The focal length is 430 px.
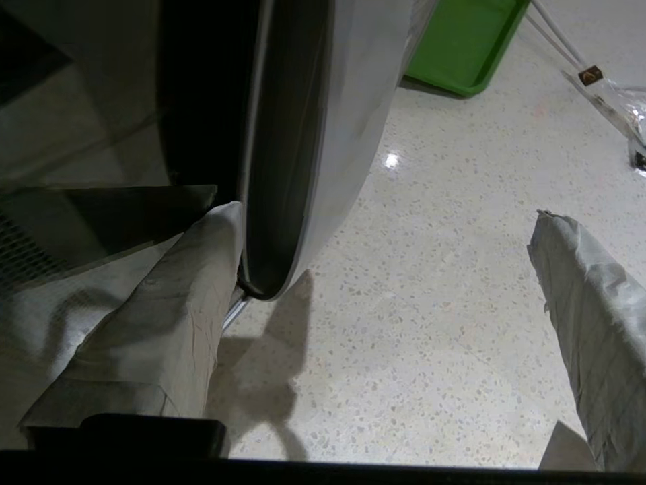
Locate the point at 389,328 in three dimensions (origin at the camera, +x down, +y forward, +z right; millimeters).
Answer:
(56, 282, 44)

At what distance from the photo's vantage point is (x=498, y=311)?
0.30 metres

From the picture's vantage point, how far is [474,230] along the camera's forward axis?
0.32m

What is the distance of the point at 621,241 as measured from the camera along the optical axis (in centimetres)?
37.0

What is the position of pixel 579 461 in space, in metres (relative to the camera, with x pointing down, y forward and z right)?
(0.147, 0.277, 0.172)

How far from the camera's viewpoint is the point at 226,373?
0.26 meters

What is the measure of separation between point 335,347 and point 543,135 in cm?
28.8

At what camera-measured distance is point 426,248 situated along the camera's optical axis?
30.9cm

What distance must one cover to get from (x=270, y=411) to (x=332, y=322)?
0.06 m

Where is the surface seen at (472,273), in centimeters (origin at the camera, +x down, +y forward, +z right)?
(2.2, 30.8, 10.9)

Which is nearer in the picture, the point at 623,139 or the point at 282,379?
the point at 282,379

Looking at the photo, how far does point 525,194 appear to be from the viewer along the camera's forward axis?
35.7 centimetres

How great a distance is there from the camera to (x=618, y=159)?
1.338 ft

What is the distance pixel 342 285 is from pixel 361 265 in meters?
0.02

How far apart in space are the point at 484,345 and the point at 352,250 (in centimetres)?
11.1

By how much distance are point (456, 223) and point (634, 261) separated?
18.2 cm

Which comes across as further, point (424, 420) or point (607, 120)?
point (607, 120)

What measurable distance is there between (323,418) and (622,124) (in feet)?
1.38

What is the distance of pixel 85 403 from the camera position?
2.65 inches

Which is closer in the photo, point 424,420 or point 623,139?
point 424,420

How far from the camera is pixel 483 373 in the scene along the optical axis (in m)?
0.28
